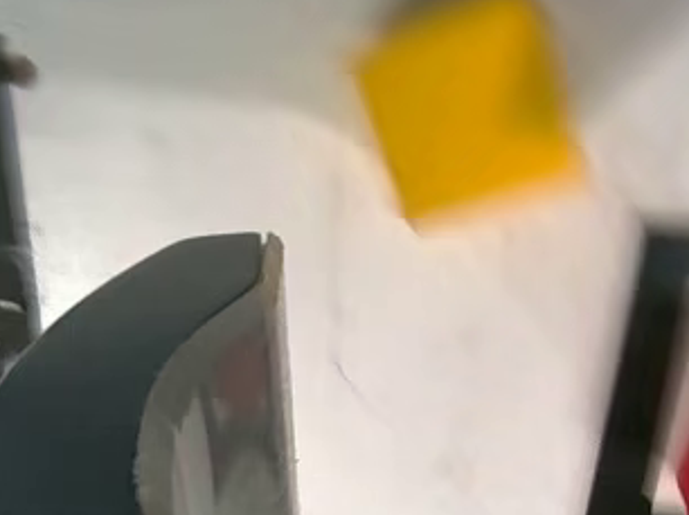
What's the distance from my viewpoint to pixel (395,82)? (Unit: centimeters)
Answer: 18.8 cm
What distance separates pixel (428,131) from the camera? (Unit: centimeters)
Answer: 19.1 cm
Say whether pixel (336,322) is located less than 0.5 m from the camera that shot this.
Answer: Yes
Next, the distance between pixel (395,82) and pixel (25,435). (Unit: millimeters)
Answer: 127 mm
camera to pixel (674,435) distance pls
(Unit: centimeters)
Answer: 25.4 cm
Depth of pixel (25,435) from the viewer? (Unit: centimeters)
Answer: 8.0 cm
